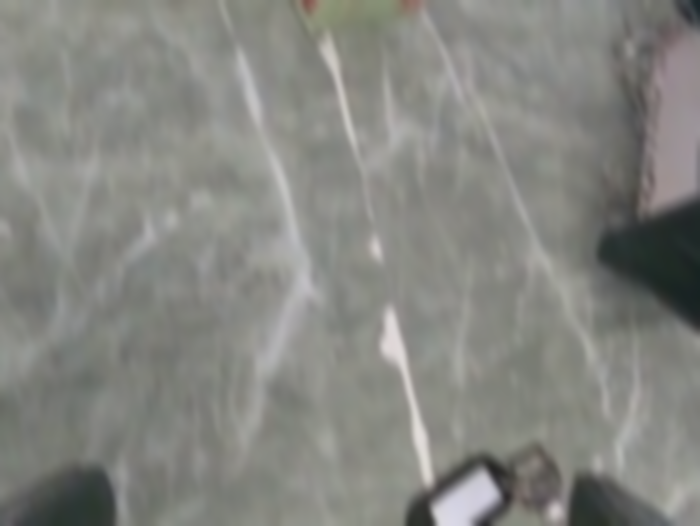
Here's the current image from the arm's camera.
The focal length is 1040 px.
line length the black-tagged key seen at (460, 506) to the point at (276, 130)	15.1 cm
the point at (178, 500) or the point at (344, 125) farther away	the point at (344, 125)
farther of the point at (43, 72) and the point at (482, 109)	the point at (482, 109)
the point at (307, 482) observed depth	33.2 cm
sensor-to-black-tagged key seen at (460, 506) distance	35.3 cm
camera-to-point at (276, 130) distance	38.7 cm
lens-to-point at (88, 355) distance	31.6 cm
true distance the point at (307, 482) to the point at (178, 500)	4.5 cm
